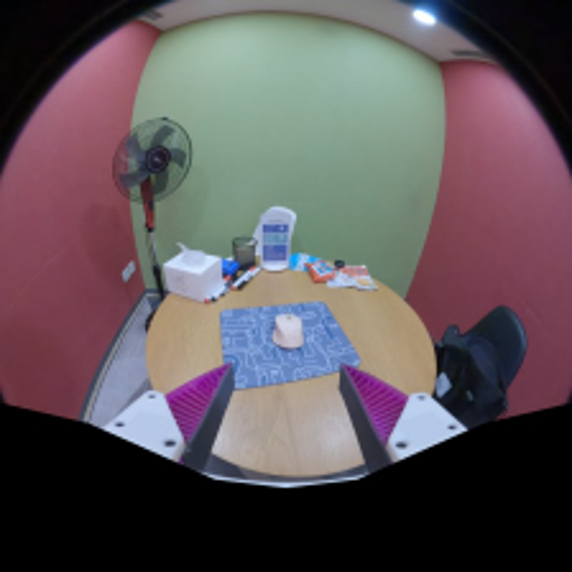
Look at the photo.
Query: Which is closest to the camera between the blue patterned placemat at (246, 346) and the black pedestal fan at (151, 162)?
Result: the blue patterned placemat
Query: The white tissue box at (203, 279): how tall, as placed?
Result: roughly 0.093 m
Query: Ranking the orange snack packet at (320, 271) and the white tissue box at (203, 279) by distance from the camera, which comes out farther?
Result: the orange snack packet
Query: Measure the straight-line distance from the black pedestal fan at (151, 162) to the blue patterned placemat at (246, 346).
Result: roughly 0.912 m
